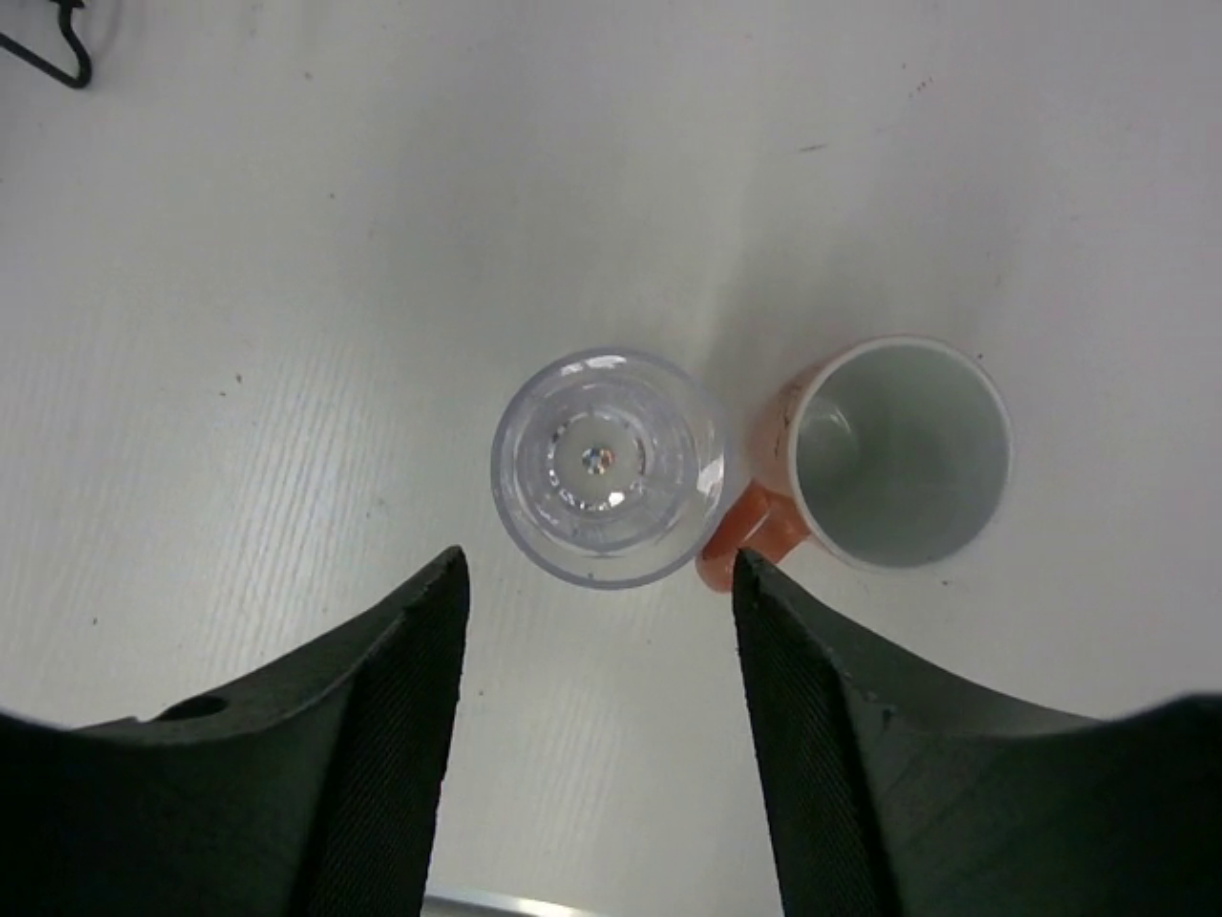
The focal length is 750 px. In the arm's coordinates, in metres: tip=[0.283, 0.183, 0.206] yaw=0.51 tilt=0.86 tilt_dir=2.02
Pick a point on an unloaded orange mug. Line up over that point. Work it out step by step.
Unloaded orange mug: pixel (881, 457)
Where the gripper would land: (573, 503)
Offset right in the image ≈ 0.136 m
Offset up in the image ≈ 0.019 m
Image right, in the arm's axes = (cos(yaw), sin(yaw)) = (cos(0.51), sin(0.51)) = (0.873, 0.488)
Image up, in the arm's axes = (-sin(yaw), cos(yaw)) = (-0.488, 0.873)
Move = offset right × image right + offset up × image up = 0.136 × (0.873, 0.488) + 0.019 × (-0.488, 0.873) = (0.109, 0.083) m
Target = tip + move = (0.283, 0.183) + (0.109, 0.083) = (0.392, 0.266) m
Length of the move = √(0.109² + 0.083²) = 0.137 m
Lined up before moving (within 0.02 m)? 0.137 ≥ 0.02, so no
